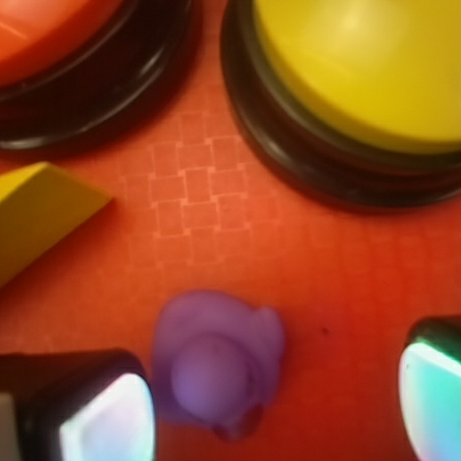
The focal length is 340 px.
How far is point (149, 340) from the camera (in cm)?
8.8
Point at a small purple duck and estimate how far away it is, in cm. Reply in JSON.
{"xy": [217, 346], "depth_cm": 6.8}
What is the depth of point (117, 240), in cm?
9.0
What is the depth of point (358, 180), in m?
0.081
